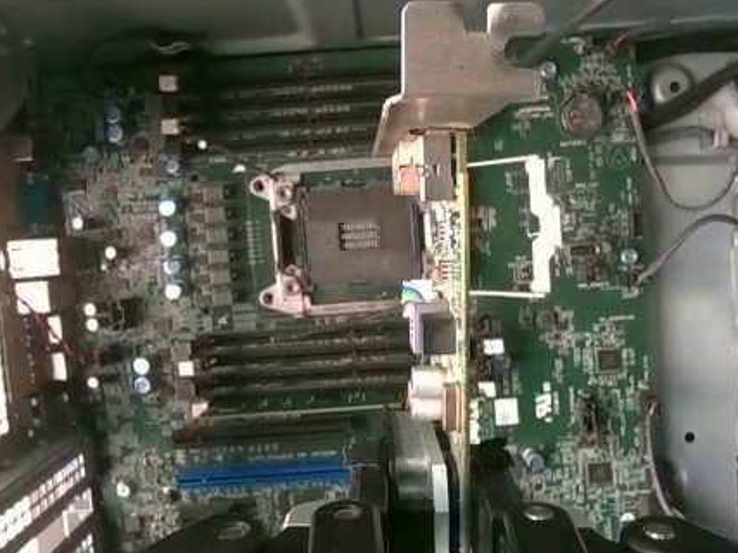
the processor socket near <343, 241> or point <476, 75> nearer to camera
It's point <476, 75>.

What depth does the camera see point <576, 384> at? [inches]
14 in or so.

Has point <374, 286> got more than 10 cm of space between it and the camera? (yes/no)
yes

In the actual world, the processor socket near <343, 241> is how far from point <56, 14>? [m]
About 0.16 m, straight-line.

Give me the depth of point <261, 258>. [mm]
That's 341 mm.

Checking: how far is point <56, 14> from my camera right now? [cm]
Point <56, 14> sits about 26 cm away.

